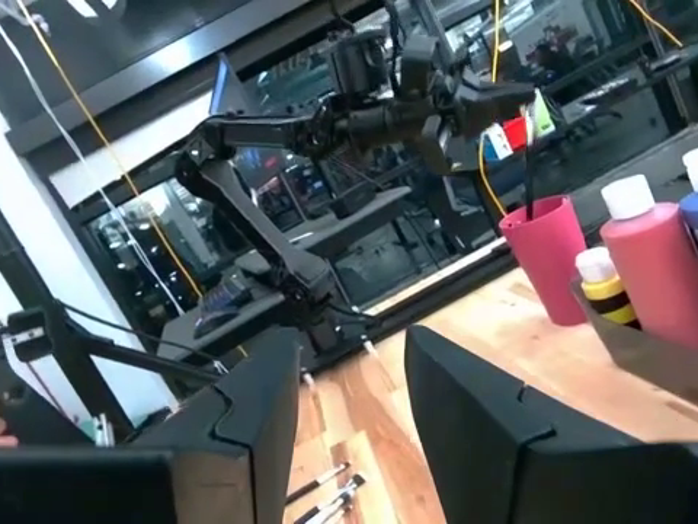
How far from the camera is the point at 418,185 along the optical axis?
3.714 metres

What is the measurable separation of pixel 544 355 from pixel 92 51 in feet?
13.398

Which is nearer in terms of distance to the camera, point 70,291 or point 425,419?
point 425,419

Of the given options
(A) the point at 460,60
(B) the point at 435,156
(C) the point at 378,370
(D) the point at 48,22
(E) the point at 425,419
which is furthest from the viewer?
(D) the point at 48,22

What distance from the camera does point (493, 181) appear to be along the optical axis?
9.060 ft

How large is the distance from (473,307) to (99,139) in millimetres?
3807

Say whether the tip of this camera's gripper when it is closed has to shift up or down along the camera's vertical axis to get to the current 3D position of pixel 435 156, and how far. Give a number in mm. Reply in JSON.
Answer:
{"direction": "up", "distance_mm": 127}

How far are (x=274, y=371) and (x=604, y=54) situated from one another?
4.254m

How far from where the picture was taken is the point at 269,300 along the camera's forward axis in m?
1.199

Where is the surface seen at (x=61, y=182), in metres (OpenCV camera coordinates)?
(-2.306, -0.637, 3.617)

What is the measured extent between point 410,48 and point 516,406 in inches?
19.63

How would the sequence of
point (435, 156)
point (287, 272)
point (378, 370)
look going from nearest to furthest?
1. point (435, 156)
2. point (378, 370)
3. point (287, 272)

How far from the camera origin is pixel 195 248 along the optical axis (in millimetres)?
3849

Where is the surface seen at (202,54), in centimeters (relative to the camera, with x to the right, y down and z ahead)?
(-115.9, -164.0, 365.4)

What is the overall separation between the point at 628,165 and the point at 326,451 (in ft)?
13.037

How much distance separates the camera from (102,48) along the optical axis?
3.510m

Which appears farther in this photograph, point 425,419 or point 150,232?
point 150,232

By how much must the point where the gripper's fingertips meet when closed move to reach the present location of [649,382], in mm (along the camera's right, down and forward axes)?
(244, 80, 294)

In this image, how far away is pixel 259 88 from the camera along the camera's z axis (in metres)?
3.845

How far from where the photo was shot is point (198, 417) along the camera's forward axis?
0.206 ft

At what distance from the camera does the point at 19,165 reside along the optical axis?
11.473ft

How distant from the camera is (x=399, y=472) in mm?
442

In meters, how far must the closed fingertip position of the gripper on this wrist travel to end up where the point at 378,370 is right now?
0.578

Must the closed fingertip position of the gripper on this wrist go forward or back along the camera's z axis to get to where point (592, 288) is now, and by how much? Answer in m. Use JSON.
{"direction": "forward", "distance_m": 0.316}

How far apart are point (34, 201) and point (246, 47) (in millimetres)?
2082

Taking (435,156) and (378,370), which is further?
(378,370)

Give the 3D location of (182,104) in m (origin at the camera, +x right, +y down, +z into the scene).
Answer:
(-1.365, -1.291, 3.770)
